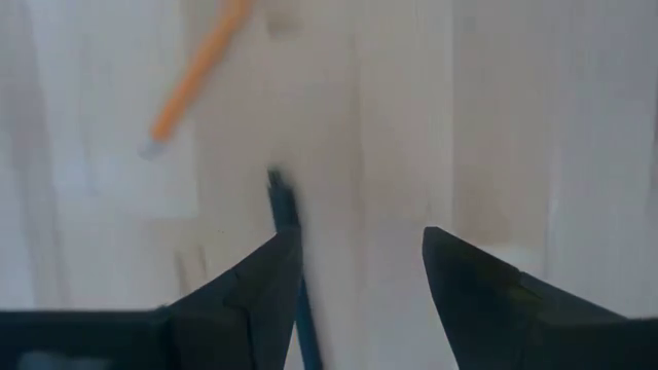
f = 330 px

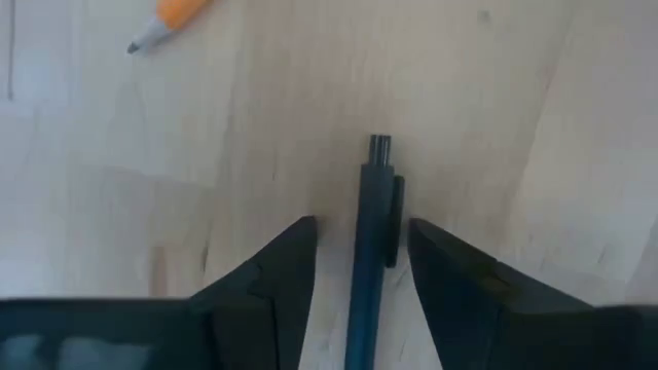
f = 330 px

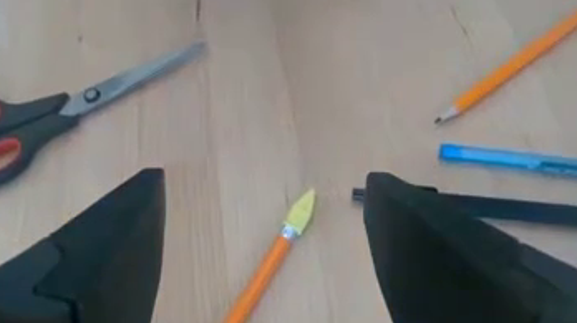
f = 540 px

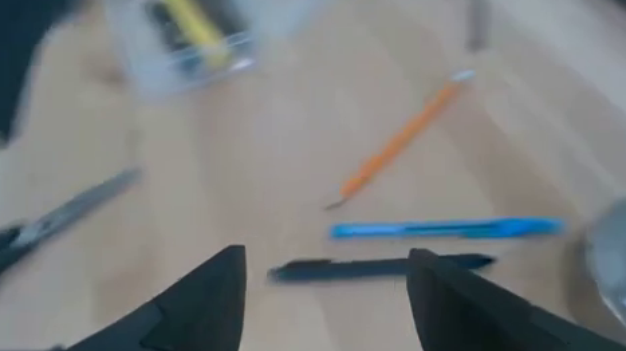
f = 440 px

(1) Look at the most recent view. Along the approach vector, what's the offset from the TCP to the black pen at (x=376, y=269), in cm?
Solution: 15.1 cm
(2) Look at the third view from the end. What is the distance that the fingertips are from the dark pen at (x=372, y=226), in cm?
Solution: 1.5 cm
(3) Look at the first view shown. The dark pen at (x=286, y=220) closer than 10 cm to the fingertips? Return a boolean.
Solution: True
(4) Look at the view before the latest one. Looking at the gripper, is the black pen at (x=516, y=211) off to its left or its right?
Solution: Right
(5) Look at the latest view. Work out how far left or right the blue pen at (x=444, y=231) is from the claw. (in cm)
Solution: Right: 9.3 cm
